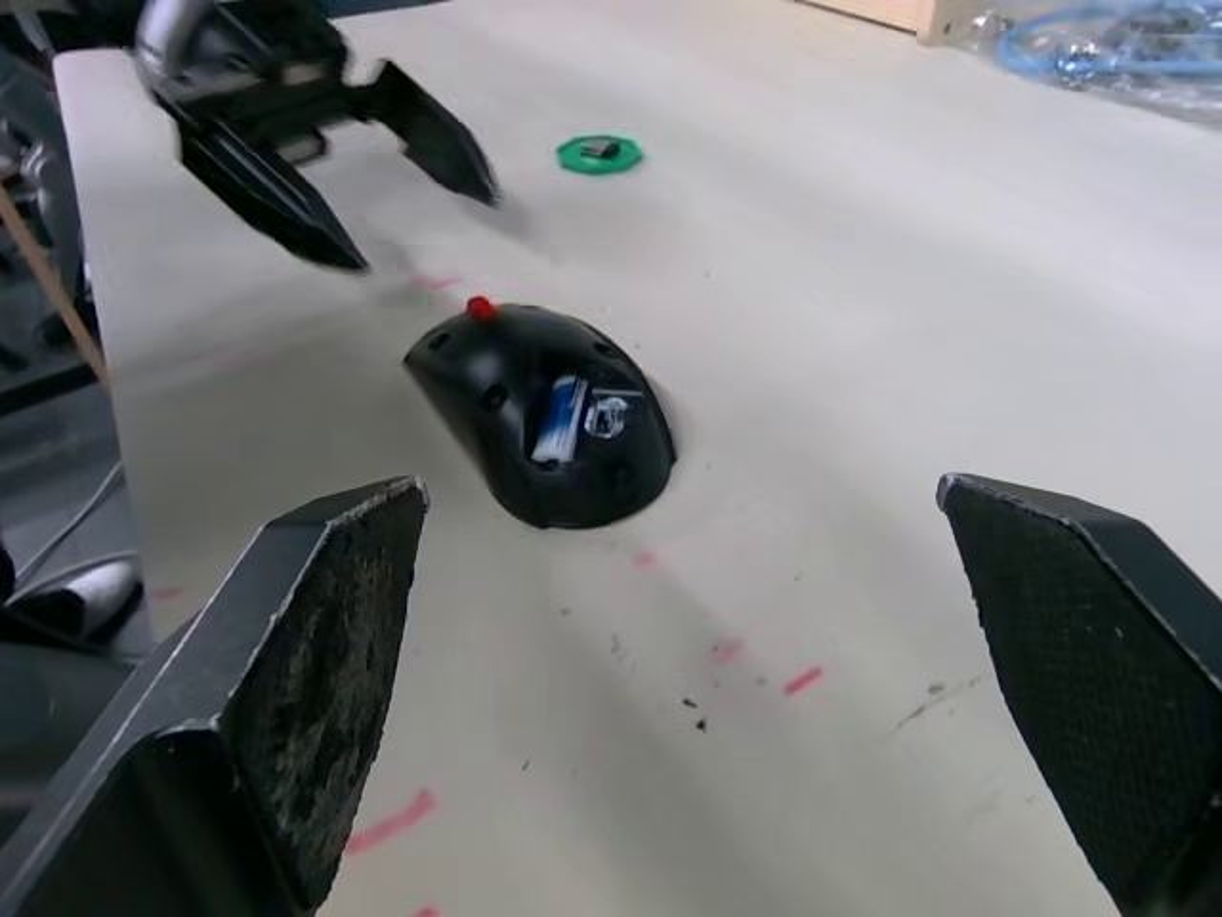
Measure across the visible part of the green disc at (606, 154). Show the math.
True size ≈ 4.7 cm
Endpoints: (558, 154), (642, 154)
Size in the image = 642 - 558 = 84 px
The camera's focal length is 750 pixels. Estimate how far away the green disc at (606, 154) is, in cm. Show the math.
Depth = focal length × true size / size in the image = 750 × 4.7 / 84 = 42.0 cm
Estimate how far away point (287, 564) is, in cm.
6.8
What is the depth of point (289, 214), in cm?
25.5
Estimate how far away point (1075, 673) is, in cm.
7.4
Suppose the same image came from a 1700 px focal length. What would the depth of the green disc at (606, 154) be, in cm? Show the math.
Depth = focal length × true size / size in the image = 1700 × 4.7 / 84 = 95.1 cm
